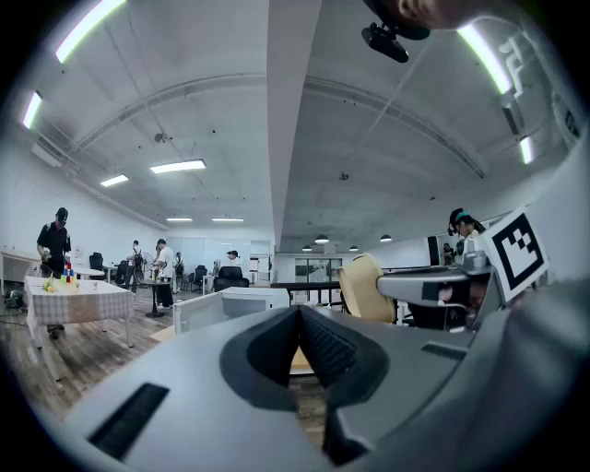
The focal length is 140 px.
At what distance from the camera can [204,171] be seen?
3188 mm

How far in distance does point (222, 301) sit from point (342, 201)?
4.608m

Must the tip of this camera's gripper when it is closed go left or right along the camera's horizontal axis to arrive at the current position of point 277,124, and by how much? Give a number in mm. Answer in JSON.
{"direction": "left", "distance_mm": 138}

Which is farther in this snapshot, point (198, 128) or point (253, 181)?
point (253, 181)

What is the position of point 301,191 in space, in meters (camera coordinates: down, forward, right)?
(-1.356, 4.094, 0.212)

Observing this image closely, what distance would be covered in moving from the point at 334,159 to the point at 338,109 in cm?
118.1

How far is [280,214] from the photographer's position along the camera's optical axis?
2.593 metres

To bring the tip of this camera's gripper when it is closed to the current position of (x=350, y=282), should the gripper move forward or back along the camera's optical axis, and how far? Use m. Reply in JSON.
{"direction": "forward", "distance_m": 0.067}

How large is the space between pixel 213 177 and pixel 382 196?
17.508 ft

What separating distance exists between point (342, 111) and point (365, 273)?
2.737 m

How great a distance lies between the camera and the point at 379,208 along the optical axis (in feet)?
16.176

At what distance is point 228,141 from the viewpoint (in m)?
2.395

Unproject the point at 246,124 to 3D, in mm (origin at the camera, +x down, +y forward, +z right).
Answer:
(-2039, 2073, -885)

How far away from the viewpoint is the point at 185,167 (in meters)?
1.889

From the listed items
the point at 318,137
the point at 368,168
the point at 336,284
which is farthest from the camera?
the point at 368,168

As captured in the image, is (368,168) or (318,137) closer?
(318,137)

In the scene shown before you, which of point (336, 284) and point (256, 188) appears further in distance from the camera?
point (256, 188)

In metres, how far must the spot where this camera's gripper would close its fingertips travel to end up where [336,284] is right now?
1.407

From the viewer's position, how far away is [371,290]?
0.533 feet

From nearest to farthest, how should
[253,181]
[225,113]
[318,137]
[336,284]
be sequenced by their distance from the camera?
1. [336,284]
2. [225,113]
3. [318,137]
4. [253,181]

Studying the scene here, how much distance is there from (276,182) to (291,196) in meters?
2.864

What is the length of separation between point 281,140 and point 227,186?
3.741 metres

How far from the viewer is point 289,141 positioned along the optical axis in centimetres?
101.4

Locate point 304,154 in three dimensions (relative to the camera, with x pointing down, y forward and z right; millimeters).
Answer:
(-1766, 2750, 211)

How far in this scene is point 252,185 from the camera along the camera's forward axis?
410.2 cm

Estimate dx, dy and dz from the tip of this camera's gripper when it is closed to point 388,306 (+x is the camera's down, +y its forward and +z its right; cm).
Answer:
(4.0, 4.1, 11.5)

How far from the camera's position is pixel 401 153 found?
2407 millimetres
